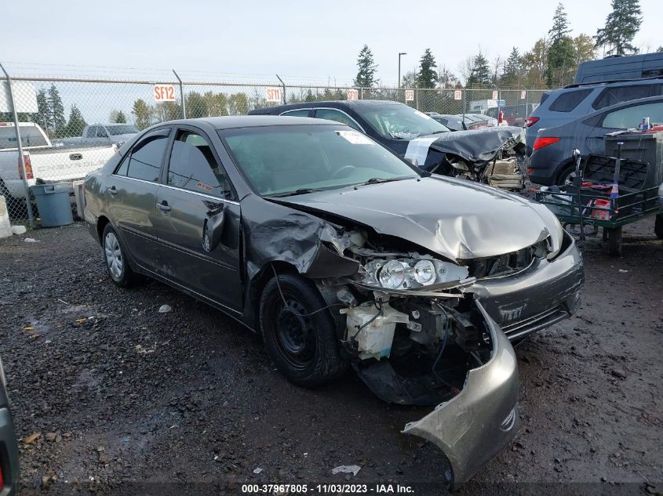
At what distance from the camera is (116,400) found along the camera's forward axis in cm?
338

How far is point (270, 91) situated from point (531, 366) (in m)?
10.7

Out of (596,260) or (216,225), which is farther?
(596,260)

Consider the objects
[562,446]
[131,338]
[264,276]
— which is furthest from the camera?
[131,338]

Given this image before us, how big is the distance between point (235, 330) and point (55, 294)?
245 cm

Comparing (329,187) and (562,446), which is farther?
(329,187)

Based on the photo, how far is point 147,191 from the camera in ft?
15.0

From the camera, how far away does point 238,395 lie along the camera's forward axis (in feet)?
11.1

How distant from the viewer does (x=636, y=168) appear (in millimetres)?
5891

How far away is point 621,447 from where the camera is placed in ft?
8.82

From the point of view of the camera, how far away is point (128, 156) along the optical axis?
5.16 meters

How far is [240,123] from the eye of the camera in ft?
14.0

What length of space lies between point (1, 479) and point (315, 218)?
191 cm

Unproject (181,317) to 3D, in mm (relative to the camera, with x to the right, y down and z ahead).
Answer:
(-1349, 628, 4707)

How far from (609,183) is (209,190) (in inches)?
182

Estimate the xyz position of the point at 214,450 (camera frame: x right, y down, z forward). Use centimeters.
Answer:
(-63, 110, 283)

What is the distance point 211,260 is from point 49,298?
2.65 metres

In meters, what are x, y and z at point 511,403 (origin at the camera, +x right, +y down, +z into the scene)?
(0.83, 0.72, 2.43)

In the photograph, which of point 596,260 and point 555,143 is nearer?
point 596,260

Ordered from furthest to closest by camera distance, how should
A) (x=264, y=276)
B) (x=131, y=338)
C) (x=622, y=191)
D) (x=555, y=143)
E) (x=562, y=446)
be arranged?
(x=555, y=143) → (x=622, y=191) → (x=131, y=338) → (x=264, y=276) → (x=562, y=446)

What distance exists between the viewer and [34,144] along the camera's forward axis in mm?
10328

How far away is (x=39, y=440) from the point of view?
2.97 meters

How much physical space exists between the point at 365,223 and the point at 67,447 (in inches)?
81.9
